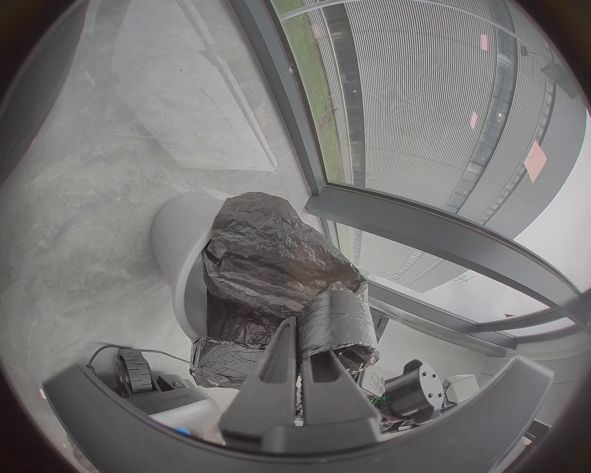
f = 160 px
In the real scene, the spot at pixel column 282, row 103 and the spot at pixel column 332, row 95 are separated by 6 in, point to point.
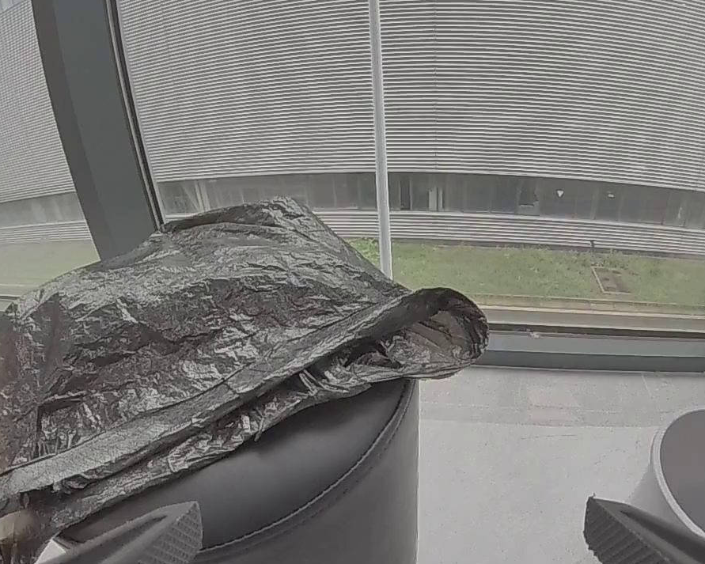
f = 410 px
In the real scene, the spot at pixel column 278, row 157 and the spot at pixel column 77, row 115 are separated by 16 in, point to point.
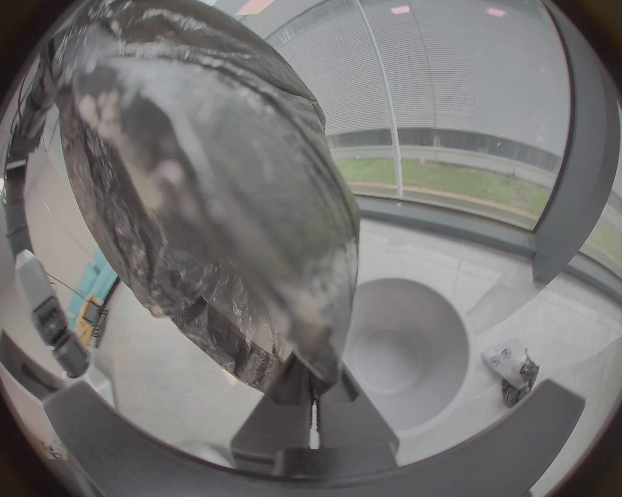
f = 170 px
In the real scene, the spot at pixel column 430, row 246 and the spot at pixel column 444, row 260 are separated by 3 in, point to point.
